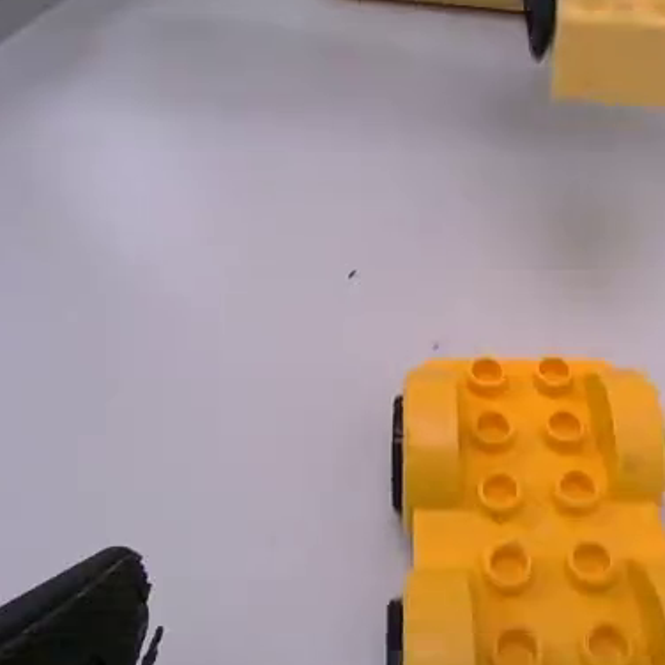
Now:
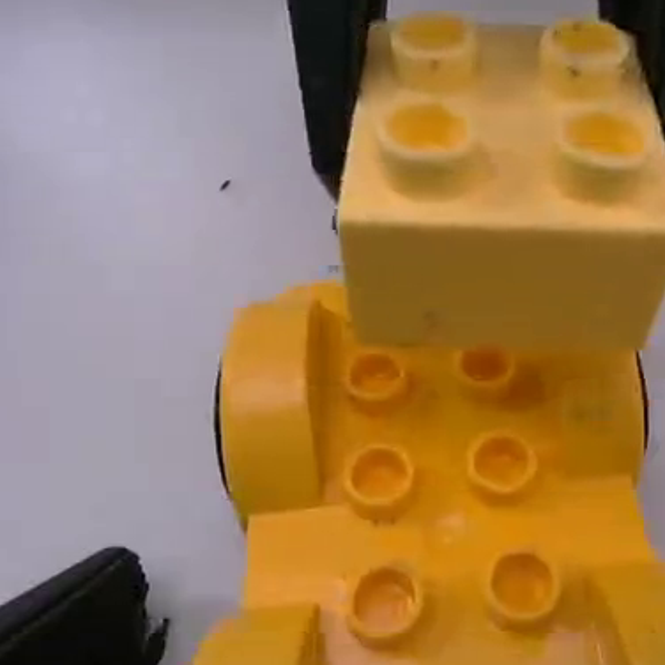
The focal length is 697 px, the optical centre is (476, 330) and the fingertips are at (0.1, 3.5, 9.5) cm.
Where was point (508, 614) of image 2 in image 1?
[584, 577]
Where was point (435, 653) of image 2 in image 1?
[539, 598]
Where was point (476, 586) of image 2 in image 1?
[563, 561]
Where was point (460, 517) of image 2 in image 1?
[550, 520]
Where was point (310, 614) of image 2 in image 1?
[467, 567]
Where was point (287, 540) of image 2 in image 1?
[442, 528]
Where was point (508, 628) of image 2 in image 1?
[583, 588]
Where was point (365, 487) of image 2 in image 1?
[489, 498]
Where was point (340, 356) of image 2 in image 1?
[469, 412]
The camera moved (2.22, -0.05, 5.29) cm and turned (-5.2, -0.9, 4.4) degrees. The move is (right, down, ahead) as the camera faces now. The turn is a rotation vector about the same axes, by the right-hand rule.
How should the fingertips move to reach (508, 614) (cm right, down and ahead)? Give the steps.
Same point in image 1: (584, 577)
Lens distortion: small
With the camera's turn undone = (584, 577) rotated by (5.2, 0.9, -4.4) degrees = (608, 499)
Disparity in y = 499 − 614 = -115 px
Pixels from centre = 499 − 330 = 169 px
Depth = (focal length × move down − pixels from centre × move ahead) / disparity = (697 × (-0.05) − 169 × 5.29) / (-115) = (-34.85 − 894.01) / (-115) = -928.86 / (-115) = 8.1 cm
Right of the camera = (x − centre x) × depth / focal length = (508 − 476) × 8.1 / 697 = 0.4 cm
Down from the camera = (y − centre y) × depth / focal length = (614 − 330) × 8.1 / 697 = 3.3 cm
Offset = (right, down, depth) − fingertips = (0.4, 3.3, 8.1) − (0.1, 3.5, 9.5) = (0.3, -0.2, -1.4) cm
Between the fingers? yes
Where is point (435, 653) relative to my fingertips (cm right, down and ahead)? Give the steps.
Same point in image 1: (539, 598)
Lens distortion: small
With the camera's turn undone = (539, 598) rotated by (5.2, 0.9, -4.4) degrees = (565, 522)
Disparity in y = 522 − 653 = -131 px
Pixels from centre = 522 − 330 = 192 px
Depth = (focal length × move down − pixels from centre × move ahead) / disparity = (697 × (-0.05) − 192 × 5.29) / (-131) = (-34.85 − 1015.68) / (-131) = -1050.53 / (-131) = 8.0 cm
Right of the camera = (x − centre x) × depth / focal length = (435 − 476) × 8.0 / 697 = -0.5 cm
Down from the camera = (y − centre y) × depth / focal length = (653 − 330) × 8.0 / 697 = 3.7 cm
Offset = (right, down, depth) − fingertips = (-0.5, 3.7, 8.0) − (0.1, 3.5, 9.5) = (-0.6, 0.2, -1.5) cm
Between the fingers? yes
